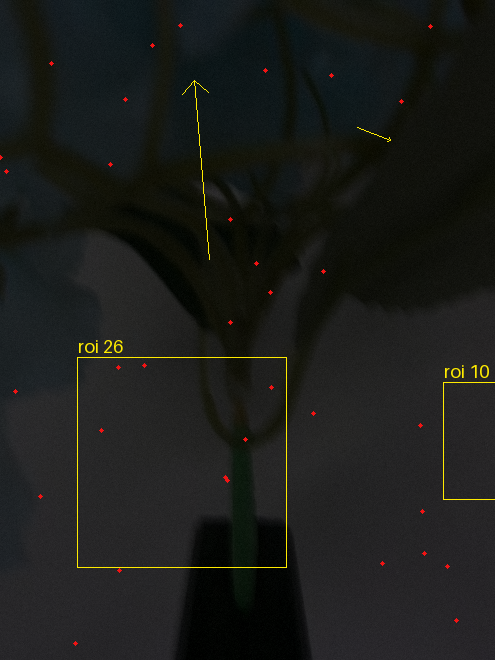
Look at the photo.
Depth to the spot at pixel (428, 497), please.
19.0 centimeters.
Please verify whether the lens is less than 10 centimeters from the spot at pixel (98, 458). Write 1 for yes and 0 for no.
0
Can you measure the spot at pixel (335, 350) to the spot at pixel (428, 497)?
8.4 centimeters.
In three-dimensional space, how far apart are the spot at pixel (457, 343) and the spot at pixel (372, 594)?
12.5 centimeters.
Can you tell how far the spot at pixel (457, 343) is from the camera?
19.0 centimeters.
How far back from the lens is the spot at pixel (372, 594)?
18.8 centimeters.
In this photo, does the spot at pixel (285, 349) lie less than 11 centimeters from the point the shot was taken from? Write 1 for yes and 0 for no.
0
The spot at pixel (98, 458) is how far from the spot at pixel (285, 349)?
9.4 centimeters.
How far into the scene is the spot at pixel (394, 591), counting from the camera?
18.9 centimeters.
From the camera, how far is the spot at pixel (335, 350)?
18.4 centimeters.
